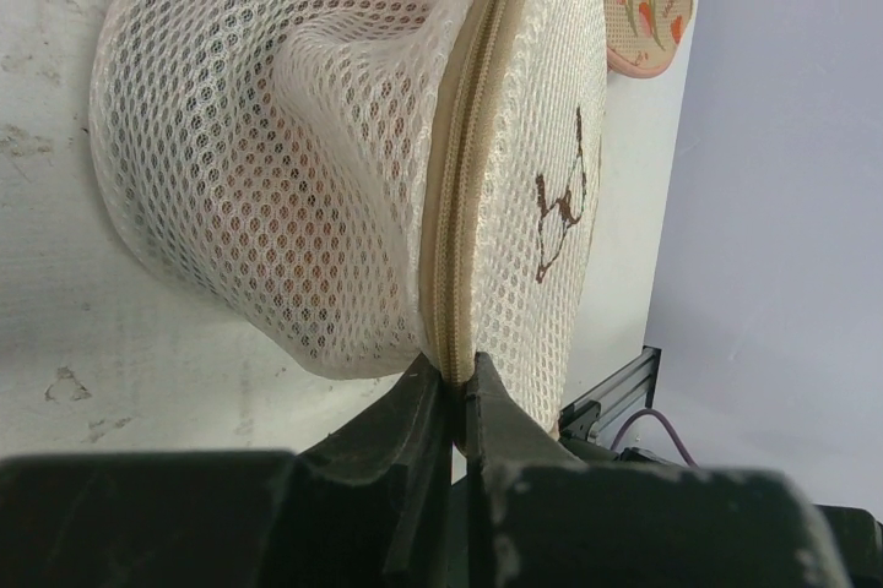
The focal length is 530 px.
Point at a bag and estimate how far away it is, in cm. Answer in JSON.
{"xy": [347, 143], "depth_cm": 12.8}
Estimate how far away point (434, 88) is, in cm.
11.9
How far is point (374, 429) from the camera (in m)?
0.087
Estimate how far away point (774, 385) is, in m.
0.674
